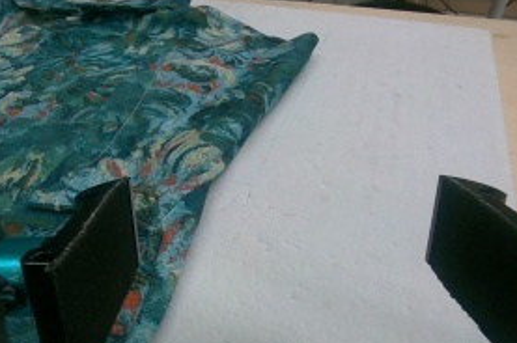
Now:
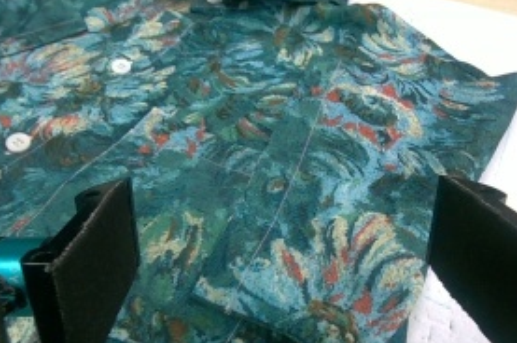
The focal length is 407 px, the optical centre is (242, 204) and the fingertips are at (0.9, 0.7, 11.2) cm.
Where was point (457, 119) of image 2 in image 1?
[261, 67]
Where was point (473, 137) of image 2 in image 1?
[267, 73]
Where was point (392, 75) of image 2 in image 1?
[218, 51]
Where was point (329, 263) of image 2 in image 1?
[145, 163]
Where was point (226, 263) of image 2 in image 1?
[59, 177]
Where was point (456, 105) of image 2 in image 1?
[262, 60]
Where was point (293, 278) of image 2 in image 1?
[114, 176]
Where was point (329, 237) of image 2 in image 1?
[147, 147]
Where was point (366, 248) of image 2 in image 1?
[175, 148]
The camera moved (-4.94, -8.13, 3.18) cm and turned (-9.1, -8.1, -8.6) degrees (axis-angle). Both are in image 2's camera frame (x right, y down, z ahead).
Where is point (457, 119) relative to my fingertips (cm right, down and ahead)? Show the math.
Same point in image 1: (261, 67)
Lens distortion: small
Corrected for the turn = (261, 67) rotated by (9.1, 8.1, 8.6) degrees = (350, -4)
Parallax in y = -4 - 119 = -123 px
Pixels from centre = -4 - 204 = -208 px
Depth = (focal length * move down - pixels from centre * move ahead) / parallax = (407 * (-8.13) - (-208) * 3.18) / (-123) = (-3308.91 - (-661.44)) / (-123) = -2647.47 / (-123) = 21.5 cm
Right of the camera = (x - centre x) * depth / focal length = (457 - 242) * 21.5 / 407 = 11.4 cm
Down from the camera = (y - centre y) * depth / focal length = (119 - 204) * 21.5 / 407 = -4.5 cm
From the fingertips = (right, down, depth) - fingertips = (11.4, -4.5, 21.5) - (0.9, 0.7, 11.2) = (10.5, -5.2, 10.3) cm
Between the fingers? no
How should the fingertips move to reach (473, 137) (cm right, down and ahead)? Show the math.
Same point in image 1: (267, 73)
Lens distortion: small
Corrected for the turn = (267, 73) rotated by (9.1, 8.1, 8.6) degrees = (356, 4)
Parallax in y = 4 - 137 = -133 px
Pixels from centre = 4 - 204 = -200 px
Depth = (focal length * move down - pixels from centre * move ahead) / parallax = (407 * (-8.13) - (-200) * 3.18) / (-133) = (-3308.91 - (-636)) / (-133) = -2672.91 / (-133) = 20.1 cm
Right of the camera = (x - centre x) * depth / focal length = (473 - 242) * 20.1 / 407 = 11.4 cm
Down from the camera = (y - centre y) * depth / focal length = (137 - 204) * 20.1 / 407 = -3.3 cm
From the fingertips = (right, down, depth) - fingertips = (11.4, -3.3, 20.1) - (0.9, 0.7, 11.2) = (10.5, -4.0, 8.9) cm
Between the fingers? no
